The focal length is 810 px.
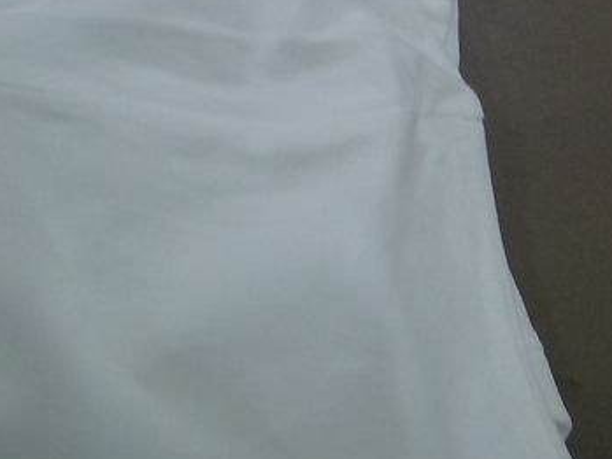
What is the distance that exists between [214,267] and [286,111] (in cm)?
5.2

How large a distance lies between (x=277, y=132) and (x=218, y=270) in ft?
0.149

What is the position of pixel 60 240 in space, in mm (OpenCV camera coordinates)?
(-69, 3, 227)

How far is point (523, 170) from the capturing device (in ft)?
0.845

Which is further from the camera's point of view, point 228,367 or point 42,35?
point 42,35

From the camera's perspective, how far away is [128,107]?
0.236 meters

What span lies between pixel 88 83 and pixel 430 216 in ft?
0.356

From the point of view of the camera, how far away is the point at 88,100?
236 millimetres

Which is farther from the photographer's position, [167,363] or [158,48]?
[158,48]

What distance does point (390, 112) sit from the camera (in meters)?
0.240

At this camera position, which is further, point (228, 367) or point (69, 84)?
point (69, 84)

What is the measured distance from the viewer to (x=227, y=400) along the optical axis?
21.6 centimetres

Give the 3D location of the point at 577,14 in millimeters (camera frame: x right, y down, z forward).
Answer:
(91, -72, 272)

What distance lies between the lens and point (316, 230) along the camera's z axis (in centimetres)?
22.7

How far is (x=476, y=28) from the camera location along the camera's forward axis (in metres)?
0.271

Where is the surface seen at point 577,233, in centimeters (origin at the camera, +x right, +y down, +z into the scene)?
(8.3, 0.1, 25.2)

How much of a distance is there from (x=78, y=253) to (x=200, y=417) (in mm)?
57

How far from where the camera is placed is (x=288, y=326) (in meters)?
0.220

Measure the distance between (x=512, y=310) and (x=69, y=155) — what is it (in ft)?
0.443

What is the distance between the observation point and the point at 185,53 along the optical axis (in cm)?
24.4

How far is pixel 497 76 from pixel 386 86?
0.149 feet
